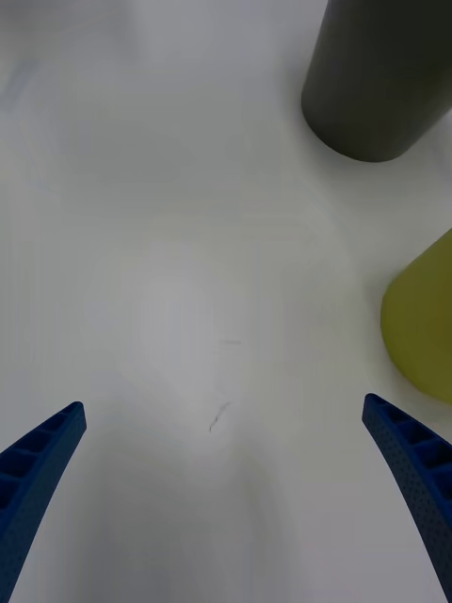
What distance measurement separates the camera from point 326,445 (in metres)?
0.328

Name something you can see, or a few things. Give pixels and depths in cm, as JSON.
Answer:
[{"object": "green bin", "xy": [423, 325], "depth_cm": 31.2}, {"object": "gray bin", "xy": [378, 81], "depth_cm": 33.8}]

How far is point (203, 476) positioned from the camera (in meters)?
0.302

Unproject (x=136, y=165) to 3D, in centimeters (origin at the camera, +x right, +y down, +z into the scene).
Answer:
(-8.9, -14.3, 38.0)

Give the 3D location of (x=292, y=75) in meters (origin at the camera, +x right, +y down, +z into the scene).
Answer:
(0.088, -0.285, 0.457)

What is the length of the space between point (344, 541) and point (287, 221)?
0.300 metres

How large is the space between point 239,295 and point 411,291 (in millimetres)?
155

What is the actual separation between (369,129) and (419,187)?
4.02 inches

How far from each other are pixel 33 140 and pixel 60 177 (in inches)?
2.04

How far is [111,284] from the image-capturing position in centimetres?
33.9

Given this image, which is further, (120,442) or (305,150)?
(305,150)

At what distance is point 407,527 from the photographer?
1.049 feet

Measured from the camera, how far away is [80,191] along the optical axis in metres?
0.362

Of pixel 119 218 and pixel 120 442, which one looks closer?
pixel 120 442

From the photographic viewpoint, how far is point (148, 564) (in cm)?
27.5

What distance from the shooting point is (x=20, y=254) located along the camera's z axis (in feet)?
1.090

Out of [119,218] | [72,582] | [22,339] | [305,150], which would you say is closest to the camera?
[72,582]

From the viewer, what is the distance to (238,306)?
1.159ft
